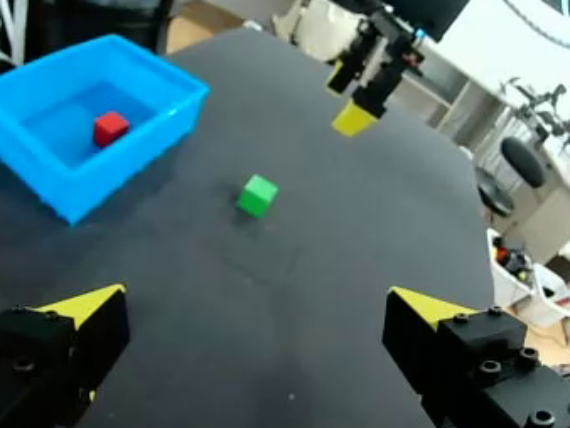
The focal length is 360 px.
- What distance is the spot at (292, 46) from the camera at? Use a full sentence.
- The spot at (292, 46) is at a depth of 0.851 m.
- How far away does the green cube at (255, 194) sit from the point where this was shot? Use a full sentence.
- The distance from the camera to the green cube at (255, 194) is 0.383 m.
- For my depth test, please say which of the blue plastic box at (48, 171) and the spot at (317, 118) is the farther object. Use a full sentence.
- Depth comparison of the blue plastic box at (48, 171) and the spot at (317, 118): the farther is the spot at (317, 118).
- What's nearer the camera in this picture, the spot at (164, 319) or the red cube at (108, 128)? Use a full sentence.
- Of the spot at (164, 319) and the red cube at (108, 128), nearest the camera position is the spot at (164, 319).
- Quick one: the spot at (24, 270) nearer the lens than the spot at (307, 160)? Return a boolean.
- true
